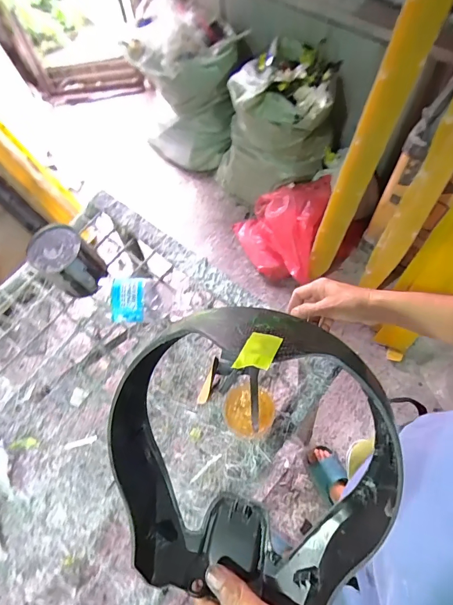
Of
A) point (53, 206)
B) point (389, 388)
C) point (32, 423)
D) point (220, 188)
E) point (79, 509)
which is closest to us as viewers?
point (79, 509)

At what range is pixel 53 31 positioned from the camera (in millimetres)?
1989

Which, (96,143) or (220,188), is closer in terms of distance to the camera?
(220,188)

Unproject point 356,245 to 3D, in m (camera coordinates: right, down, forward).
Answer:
(0.554, -0.243, 1.597)

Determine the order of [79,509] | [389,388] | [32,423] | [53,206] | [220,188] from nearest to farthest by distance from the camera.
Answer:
[79,509], [32,423], [389,388], [53,206], [220,188]

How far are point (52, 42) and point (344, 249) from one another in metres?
1.91

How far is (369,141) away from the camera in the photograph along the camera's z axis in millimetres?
1129

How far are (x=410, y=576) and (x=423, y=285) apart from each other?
3.779 ft

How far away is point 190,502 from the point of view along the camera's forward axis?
564mm

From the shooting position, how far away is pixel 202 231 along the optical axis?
5.758ft

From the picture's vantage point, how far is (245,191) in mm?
1691

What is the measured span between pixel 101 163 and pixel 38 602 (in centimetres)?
189.4

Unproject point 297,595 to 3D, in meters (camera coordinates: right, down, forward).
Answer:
(0.057, 0.234, 0.301)

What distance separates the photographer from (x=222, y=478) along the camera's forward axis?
0.57 meters

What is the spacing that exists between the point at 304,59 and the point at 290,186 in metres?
0.44

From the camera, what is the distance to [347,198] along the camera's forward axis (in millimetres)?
1193

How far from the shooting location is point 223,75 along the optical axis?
1.33 m

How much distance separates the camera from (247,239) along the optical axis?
1597 mm

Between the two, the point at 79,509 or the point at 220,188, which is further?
the point at 220,188

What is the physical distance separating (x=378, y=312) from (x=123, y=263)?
0.51 meters

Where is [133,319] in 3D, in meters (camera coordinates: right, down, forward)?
(-0.160, 0.028, 0.643)

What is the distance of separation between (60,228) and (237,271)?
1020 millimetres
